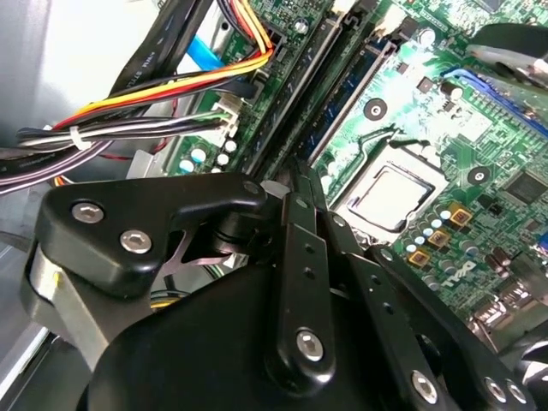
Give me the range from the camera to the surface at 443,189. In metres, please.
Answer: Roughly 0.195 m from the viewpoint.
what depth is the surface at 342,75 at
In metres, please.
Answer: Around 0.161 m.
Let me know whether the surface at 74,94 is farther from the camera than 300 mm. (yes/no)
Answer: No.
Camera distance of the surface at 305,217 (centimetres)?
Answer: Its depth is about 11.2 cm.
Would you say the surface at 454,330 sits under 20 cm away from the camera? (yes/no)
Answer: Yes.
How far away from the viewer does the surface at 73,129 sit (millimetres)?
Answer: It's 123 mm away.
